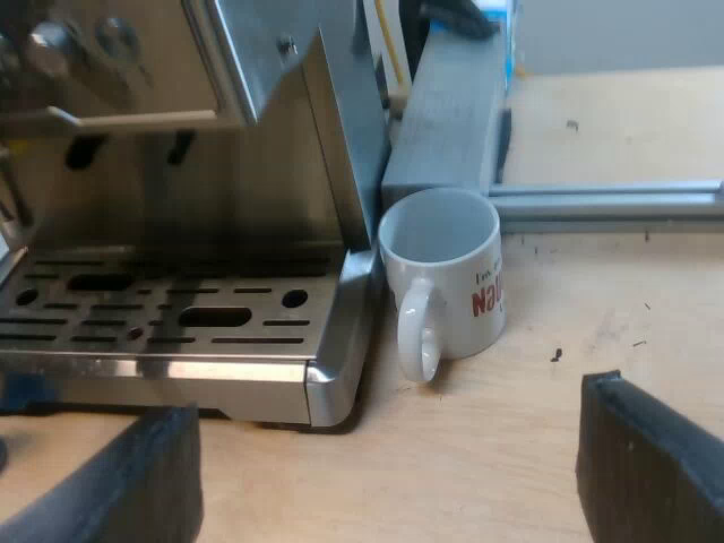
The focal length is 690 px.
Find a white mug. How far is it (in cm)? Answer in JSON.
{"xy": [448, 283], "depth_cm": 44.0}
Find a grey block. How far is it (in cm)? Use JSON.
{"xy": [448, 125], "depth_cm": 58.1}
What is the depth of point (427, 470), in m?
0.433
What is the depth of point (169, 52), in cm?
30.9
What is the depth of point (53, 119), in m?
0.350
